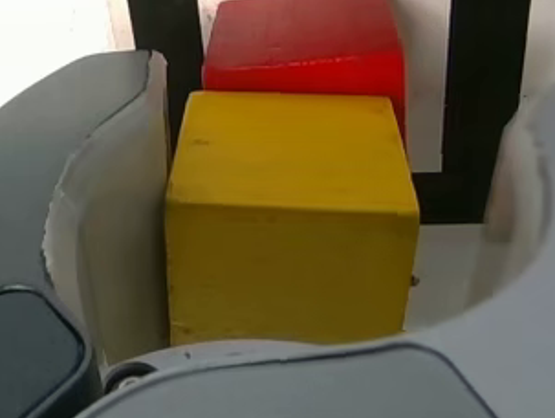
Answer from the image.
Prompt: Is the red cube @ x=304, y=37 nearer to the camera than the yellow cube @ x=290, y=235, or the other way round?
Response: the yellow cube

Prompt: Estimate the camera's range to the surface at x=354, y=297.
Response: Roughly 12.6 centimeters.

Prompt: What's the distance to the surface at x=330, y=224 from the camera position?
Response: Around 11.8 centimeters.

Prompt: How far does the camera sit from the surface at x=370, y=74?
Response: Looks like 14.4 centimeters.

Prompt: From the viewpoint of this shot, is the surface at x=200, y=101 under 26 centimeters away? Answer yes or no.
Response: yes

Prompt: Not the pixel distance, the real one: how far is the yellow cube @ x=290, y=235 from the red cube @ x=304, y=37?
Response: approx 5.3 centimeters

